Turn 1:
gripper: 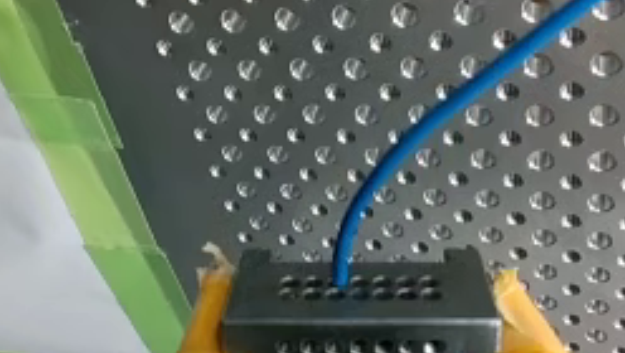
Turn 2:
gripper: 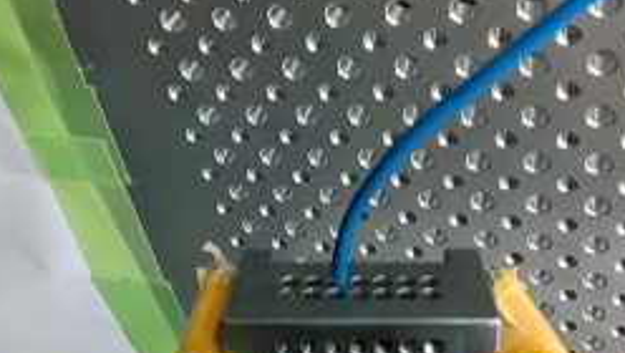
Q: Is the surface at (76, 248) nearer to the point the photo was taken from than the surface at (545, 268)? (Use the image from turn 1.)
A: No
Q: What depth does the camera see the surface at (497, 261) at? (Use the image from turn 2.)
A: 0.299 m
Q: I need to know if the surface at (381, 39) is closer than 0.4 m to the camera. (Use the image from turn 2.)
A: Yes
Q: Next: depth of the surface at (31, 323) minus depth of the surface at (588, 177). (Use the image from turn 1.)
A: 0.198 m
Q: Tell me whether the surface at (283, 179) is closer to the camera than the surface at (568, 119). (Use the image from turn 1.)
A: No
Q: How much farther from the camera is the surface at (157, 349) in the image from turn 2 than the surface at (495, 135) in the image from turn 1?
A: 0.162 m
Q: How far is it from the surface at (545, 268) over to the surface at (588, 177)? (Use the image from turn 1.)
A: 0.056 m
